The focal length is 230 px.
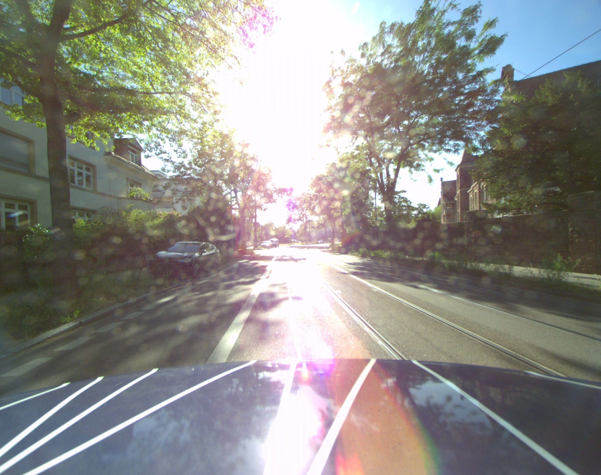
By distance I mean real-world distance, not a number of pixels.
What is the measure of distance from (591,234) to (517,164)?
7112 mm

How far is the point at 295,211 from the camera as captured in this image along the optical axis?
75243 millimetres

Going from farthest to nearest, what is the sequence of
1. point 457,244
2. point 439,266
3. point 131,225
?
1. point 131,225
2. point 457,244
3. point 439,266

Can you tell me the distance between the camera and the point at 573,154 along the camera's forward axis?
11.1m

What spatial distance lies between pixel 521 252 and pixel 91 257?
1852 cm

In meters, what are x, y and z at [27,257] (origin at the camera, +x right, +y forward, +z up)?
(-8.89, 7.34, -0.67)

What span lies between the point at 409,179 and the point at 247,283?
619 inches

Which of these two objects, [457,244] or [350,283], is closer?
[350,283]

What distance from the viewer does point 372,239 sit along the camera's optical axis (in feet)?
90.6

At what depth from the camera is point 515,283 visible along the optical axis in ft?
24.7

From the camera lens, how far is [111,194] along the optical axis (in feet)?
57.4

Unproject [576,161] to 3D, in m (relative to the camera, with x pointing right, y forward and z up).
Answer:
(13.08, 11.46, 3.58)

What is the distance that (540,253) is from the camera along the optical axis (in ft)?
31.8

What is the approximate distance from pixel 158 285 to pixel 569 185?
68.7 ft

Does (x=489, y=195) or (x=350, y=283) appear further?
(x=489, y=195)

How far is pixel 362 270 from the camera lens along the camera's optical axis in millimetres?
12454

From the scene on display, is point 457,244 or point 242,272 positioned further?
point 457,244

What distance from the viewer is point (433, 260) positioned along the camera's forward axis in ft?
36.7

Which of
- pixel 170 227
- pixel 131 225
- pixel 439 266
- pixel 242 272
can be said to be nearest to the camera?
pixel 439 266

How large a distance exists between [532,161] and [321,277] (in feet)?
51.0

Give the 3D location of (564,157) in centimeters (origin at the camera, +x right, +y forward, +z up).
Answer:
(1330, 1218, 405)

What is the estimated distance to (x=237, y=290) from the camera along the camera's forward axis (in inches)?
316

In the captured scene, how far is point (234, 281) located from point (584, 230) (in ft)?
42.0
